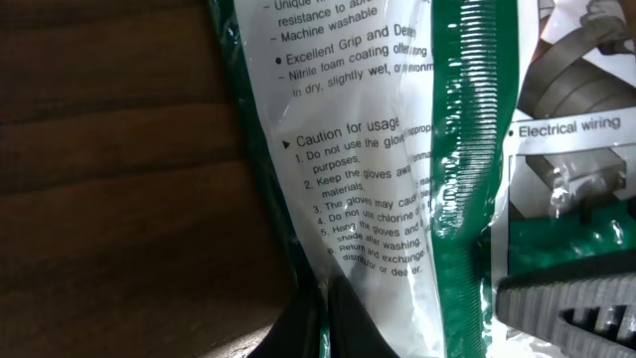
What's the distance to the point at x=393, y=169 from the camera position?

Depth: 8.3 centimetres.

What's the distance to the point at x=73, y=92 from the camera position?

Depth: 6.8 centimetres.

What's the distance to the point at x=40, y=228 from the camera position?

Depth: 6.8 centimetres.

